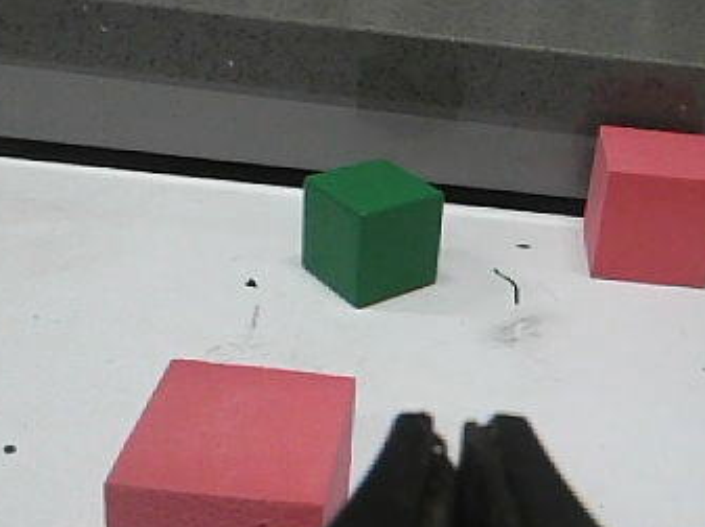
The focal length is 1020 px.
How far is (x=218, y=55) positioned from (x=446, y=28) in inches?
4.86

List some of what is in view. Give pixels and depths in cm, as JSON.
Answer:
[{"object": "pink cube", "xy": [231, 500], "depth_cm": 28.0}]

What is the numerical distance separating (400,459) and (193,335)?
1.157ft

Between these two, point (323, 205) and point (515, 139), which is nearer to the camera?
point (323, 205)

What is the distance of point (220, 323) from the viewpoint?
46.5 cm

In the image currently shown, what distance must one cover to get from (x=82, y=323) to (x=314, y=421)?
0.185 meters

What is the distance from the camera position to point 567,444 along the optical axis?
397 millimetres

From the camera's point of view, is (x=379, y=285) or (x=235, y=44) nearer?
(x=379, y=285)

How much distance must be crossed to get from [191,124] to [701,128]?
0.926ft

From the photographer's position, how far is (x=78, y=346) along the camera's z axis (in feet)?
1.460

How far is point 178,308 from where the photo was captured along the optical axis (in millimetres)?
474

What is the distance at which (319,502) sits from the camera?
278 mm

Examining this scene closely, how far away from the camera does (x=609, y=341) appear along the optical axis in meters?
0.462

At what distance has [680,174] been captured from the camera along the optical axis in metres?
0.481

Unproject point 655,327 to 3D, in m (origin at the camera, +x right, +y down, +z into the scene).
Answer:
(0.143, 0.030, 0.474)

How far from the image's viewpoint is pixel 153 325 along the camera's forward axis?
0.461m

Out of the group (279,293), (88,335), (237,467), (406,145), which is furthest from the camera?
(406,145)

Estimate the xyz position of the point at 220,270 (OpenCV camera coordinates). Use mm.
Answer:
(-63, 3, 505)
